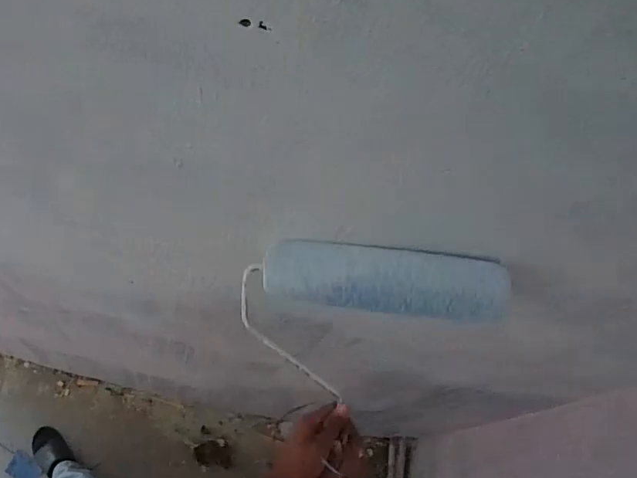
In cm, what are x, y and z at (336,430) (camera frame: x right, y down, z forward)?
(2.3, 20.4, 48.2)

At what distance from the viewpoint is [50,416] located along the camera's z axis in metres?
1.180

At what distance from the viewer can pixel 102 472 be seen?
3.625ft

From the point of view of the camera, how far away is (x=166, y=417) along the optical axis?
1.302 m

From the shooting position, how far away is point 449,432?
1245 mm

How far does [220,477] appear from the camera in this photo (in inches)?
49.26

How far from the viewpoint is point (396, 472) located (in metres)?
1.465

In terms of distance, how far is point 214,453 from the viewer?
1.289m

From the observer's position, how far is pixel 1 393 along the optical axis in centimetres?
115.2

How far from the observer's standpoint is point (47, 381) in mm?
1243
